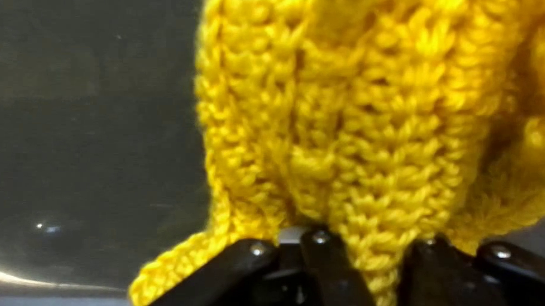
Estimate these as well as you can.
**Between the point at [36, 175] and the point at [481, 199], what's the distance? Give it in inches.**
6.1 in or so.

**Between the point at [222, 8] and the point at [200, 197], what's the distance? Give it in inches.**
3.2 in or so.

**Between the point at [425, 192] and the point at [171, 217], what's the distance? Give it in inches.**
4.0 in or so.

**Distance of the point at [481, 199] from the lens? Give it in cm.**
Estimated at 13.1 cm.

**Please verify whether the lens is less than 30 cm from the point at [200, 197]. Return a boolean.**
true

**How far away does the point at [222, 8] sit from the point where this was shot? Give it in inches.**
The depth is 4.6 in.

